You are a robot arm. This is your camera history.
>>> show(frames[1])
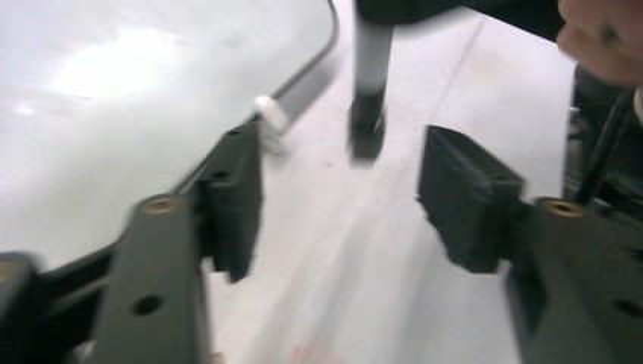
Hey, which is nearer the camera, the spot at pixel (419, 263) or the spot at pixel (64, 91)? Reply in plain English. Going with the spot at pixel (64, 91).
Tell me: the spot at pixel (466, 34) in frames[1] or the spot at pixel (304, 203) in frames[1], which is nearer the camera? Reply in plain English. The spot at pixel (304, 203) in frames[1] is closer.
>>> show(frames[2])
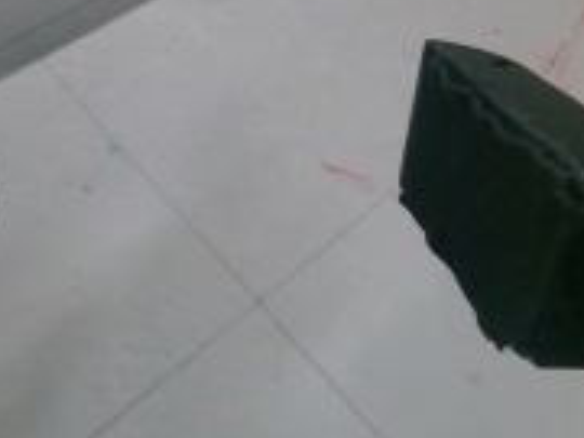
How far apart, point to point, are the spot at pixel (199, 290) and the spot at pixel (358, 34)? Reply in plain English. I get 3.6 inches.
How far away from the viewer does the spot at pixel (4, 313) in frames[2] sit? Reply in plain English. The depth is 5.4 inches.
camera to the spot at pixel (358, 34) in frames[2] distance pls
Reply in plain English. Somewhere near 7.9 inches.
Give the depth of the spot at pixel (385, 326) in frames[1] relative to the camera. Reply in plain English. About 6.5 inches from the camera.
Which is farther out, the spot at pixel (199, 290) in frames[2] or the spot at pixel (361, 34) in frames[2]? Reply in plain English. That would be the spot at pixel (361, 34) in frames[2].
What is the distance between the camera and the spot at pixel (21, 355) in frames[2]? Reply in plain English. 5.3 inches, roughly.
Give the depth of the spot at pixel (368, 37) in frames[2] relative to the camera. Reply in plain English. I'd estimate 7.9 inches.
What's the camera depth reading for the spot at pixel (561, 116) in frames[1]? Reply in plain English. Close to 11.5 inches.
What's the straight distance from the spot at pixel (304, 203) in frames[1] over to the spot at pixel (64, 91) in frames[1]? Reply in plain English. Just about 4.9 inches.
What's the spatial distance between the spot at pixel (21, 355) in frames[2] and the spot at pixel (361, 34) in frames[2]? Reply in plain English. Roughly 5.0 inches.
